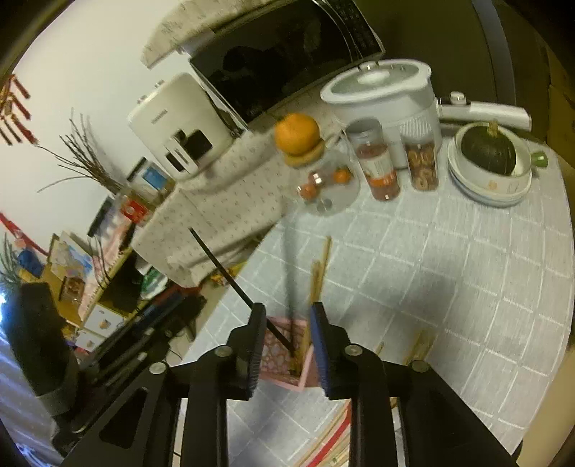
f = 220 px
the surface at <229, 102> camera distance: 16.4 inches
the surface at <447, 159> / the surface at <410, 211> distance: 6.4 inches
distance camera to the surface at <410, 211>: 13.1 inches
